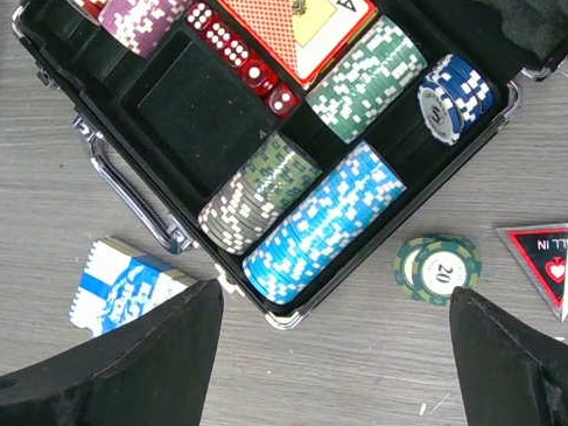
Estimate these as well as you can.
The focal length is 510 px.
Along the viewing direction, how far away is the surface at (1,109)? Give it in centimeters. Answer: approximately 44 centimeters
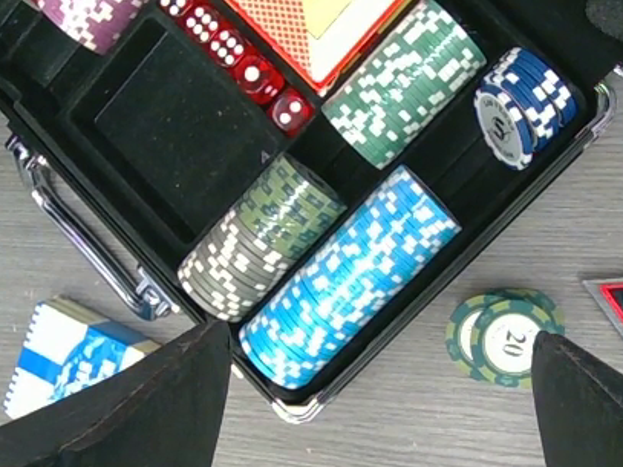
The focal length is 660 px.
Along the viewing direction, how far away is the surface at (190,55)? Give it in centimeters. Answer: approximately 35 centimeters
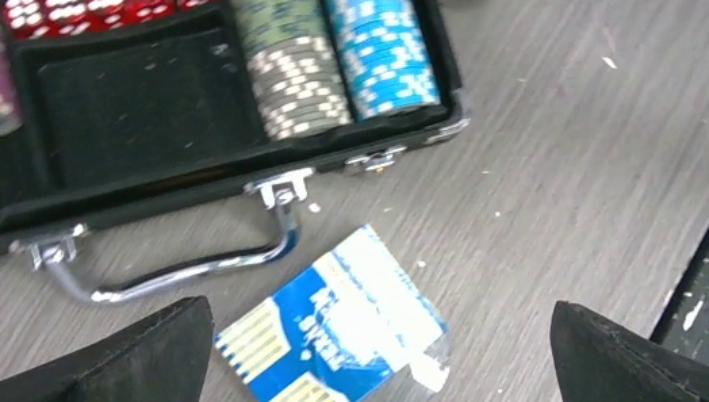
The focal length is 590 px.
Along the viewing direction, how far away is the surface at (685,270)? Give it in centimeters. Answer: approximately 31 centimeters
